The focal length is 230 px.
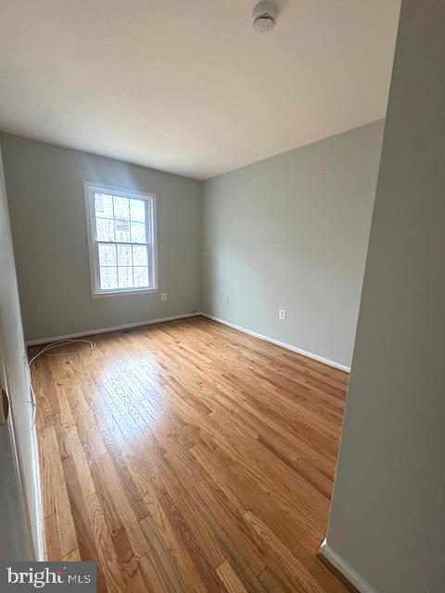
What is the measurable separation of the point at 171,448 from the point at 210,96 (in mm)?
2632

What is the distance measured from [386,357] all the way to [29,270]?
364 centimetres

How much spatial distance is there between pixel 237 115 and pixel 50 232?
2.61 metres

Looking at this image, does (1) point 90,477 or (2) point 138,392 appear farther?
(2) point 138,392

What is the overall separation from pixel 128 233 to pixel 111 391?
2457mm

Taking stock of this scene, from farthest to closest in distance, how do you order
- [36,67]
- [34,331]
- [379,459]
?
[34,331]
[36,67]
[379,459]

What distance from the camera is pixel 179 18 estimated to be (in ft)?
4.14

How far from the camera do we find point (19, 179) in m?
2.72

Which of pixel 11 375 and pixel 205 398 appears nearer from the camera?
pixel 11 375

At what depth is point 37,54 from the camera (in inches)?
59.4

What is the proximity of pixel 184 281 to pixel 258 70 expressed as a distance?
3.18 m

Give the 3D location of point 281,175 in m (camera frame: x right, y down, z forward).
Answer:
(0.75, -1.54, 2.97)

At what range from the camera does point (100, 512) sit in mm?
1130

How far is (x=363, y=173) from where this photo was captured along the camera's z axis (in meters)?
2.29

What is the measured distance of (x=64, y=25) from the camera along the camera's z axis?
132 cm

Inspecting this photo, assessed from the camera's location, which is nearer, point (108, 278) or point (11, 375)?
point (11, 375)

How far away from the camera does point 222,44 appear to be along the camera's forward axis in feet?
4.66

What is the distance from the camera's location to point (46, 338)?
3.08 meters

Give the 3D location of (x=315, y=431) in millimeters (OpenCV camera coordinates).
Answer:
(674, 975, 1692)

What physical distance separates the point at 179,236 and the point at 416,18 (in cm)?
380

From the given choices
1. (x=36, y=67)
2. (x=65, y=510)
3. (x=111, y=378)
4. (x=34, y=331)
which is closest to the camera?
(x=65, y=510)

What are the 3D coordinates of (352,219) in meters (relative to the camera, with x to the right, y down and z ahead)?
(1.34, -0.79, 2.40)

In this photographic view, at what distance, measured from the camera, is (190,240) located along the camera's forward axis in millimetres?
4320
